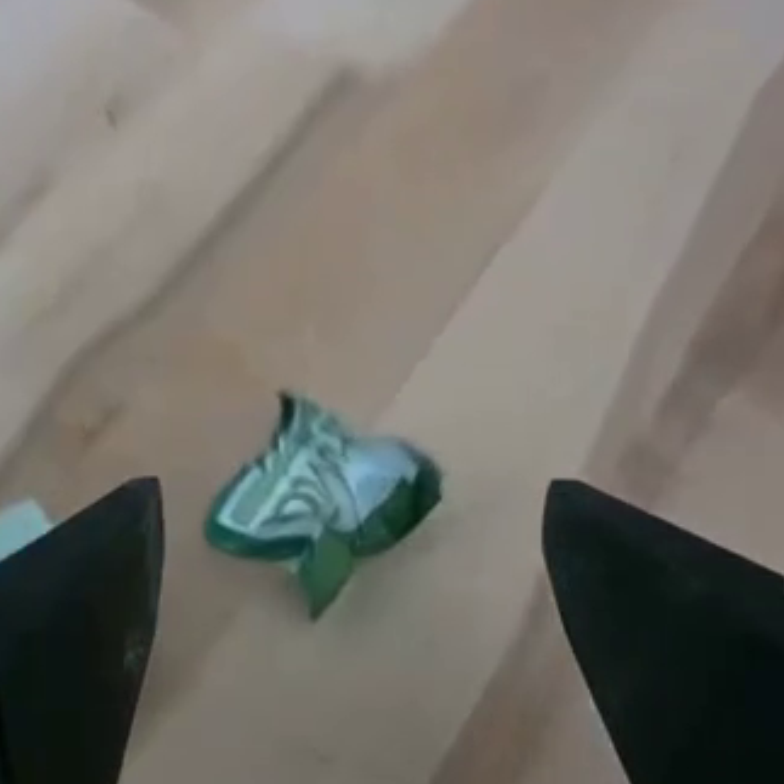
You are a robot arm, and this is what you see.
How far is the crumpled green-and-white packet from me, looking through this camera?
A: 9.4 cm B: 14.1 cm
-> B
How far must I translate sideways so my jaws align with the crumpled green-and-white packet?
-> left 0.4 cm
